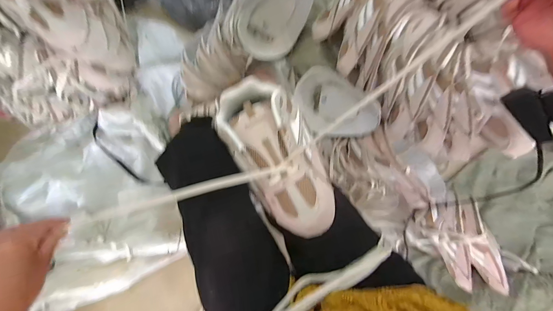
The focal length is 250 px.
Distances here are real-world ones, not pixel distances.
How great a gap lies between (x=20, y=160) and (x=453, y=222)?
1215 mm

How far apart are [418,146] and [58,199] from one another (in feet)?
3.097

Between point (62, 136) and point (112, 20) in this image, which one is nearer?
point (112, 20)

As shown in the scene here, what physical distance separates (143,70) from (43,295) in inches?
25.92

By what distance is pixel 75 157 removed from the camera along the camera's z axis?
0.728 meters

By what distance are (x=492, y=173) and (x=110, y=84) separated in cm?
111.1

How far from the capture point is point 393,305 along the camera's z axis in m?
0.313

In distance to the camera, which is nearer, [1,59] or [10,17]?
[10,17]

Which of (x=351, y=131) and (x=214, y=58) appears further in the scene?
(x=214, y=58)

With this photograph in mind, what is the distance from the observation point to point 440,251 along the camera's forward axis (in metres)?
0.624

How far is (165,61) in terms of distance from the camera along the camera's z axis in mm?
802

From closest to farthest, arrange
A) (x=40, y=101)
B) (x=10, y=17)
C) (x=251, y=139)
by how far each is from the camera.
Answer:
1. (x=251, y=139)
2. (x=10, y=17)
3. (x=40, y=101)

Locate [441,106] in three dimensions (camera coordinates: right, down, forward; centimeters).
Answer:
(32.8, -9.7, 49.0)

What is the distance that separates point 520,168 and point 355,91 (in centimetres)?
56.8

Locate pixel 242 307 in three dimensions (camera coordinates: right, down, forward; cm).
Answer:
(-4.6, 20.1, 32.6)

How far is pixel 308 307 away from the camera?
0.336m

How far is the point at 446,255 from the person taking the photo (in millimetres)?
617

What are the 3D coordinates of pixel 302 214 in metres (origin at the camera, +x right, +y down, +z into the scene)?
(0.036, 0.083, 0.345)

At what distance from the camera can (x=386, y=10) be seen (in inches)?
18.55

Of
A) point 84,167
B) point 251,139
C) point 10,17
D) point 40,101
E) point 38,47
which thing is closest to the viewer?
point 251,139

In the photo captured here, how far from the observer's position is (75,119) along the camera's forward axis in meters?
0.670

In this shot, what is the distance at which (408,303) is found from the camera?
12.43 inches

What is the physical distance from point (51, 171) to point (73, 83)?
0.918 feet
